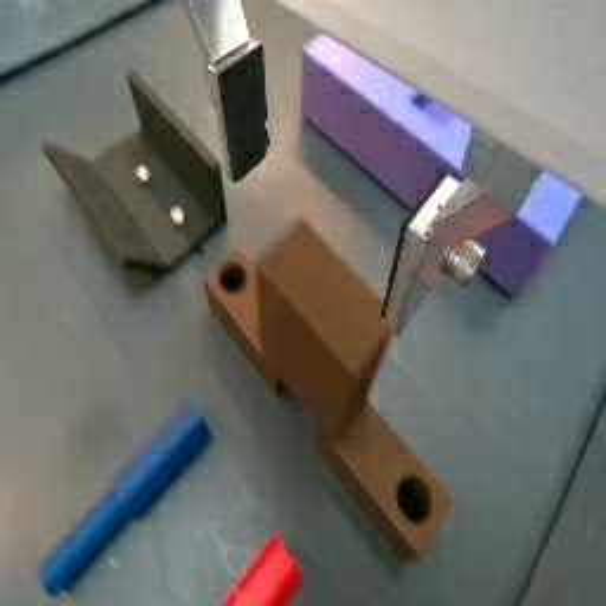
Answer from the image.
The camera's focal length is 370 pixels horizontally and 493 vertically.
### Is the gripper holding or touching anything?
No, the gripper isn't holding anything.

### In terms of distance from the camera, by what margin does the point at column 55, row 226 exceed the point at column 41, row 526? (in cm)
9.0

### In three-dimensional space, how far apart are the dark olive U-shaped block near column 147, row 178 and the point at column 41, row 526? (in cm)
20.5

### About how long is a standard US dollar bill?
A US dollar bill is about 15.6 centimetres (6.14 inches) long.

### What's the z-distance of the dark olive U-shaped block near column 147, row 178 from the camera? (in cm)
31.3

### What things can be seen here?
There is a brown block with two holes, a dark U-shaped bracket, a purple block, a blue peg, part of a red piece and two gripper fingers on a grey surface.

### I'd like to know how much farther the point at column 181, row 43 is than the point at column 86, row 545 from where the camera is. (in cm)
21.6

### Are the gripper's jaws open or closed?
They are open.

